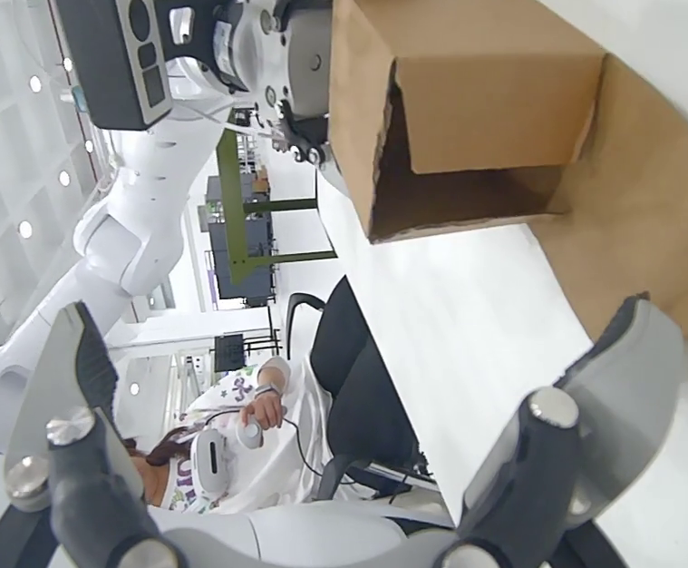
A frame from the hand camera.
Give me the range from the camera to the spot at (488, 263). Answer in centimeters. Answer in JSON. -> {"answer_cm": 24.8}
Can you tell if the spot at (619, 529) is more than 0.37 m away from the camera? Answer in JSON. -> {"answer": false}
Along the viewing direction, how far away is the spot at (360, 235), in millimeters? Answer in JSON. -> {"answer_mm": 518}
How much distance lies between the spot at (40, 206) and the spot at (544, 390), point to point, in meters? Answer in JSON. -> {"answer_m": 6.812}
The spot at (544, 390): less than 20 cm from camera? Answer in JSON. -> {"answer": true}
